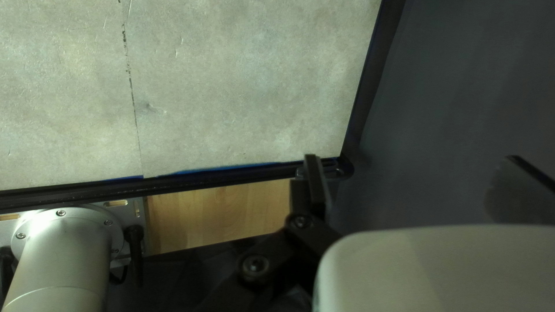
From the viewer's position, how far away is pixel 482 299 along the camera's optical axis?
63 mm

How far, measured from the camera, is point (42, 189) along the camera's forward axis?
371 mm

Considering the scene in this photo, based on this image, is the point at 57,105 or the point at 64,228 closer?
the point at 57,105

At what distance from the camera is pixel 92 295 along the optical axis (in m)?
0.321

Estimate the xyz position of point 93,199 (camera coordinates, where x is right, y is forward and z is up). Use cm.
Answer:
(-23.7, 39.7, -5.5)

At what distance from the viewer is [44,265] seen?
32.9 centimetres

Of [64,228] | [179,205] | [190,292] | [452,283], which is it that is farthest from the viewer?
[190,292]

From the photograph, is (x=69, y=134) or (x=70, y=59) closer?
(x=70, y=59)

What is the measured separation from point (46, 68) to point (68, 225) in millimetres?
186

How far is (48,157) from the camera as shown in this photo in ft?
1.174

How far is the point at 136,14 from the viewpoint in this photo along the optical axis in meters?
0.312

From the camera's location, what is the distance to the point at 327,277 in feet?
0.239

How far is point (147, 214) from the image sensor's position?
44.8 centimetres

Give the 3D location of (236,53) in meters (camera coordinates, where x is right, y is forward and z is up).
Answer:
(-0.049, 0.368, 0.124)

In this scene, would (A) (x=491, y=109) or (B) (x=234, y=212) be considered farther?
(B) (x=234, y=212)

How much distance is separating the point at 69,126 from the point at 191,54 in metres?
0.159

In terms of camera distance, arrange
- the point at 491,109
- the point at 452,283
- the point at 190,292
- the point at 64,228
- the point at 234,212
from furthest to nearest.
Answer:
the point at 190,292
the point at 234,212
the point at 64,228
the point at 491,109
the point at 452,283

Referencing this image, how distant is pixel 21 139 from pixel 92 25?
0.495 ft

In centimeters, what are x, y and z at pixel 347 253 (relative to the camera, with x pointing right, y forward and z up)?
(1.7, 7.6, -2.4)

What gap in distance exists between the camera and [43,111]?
1.082ft

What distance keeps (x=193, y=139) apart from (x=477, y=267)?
0.378 m

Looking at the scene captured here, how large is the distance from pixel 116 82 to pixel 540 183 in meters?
0.367

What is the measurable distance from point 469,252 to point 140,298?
71.8 cm
